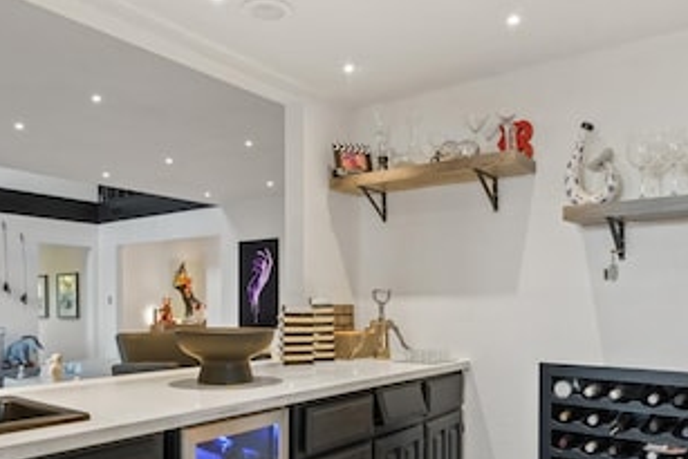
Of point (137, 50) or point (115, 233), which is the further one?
point (115, 233)

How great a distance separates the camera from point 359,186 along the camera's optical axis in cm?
311

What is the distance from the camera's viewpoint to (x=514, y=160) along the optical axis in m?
2.63

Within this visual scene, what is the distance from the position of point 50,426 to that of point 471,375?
199 cm

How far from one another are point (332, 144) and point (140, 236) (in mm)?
6732

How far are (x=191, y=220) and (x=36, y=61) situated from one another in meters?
5.49

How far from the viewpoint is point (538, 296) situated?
8.81 feet

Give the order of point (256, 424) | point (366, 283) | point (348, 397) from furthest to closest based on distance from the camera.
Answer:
point (366, 283) > point (348, 397) > point (256, 424)

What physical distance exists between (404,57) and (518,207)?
0.87 meters

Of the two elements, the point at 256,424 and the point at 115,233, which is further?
the point at 115,233

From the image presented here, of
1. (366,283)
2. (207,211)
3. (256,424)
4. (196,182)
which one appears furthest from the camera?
(207,211)

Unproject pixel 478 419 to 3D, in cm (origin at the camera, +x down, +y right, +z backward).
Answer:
(95, 67, -276)

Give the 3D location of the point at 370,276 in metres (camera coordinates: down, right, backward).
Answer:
(0.28, 0.16, -3.27)

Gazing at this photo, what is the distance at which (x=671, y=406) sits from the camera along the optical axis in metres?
2.22

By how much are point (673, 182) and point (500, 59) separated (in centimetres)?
94

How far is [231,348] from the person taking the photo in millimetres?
2097

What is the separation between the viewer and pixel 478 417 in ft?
9.07

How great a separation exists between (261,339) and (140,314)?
26.6 feet

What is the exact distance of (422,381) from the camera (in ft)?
8.30

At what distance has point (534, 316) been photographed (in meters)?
2.68

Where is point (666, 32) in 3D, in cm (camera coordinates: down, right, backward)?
(-79, 133, -250)

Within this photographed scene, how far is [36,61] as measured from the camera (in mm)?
3221

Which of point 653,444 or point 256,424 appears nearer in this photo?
point 256,424
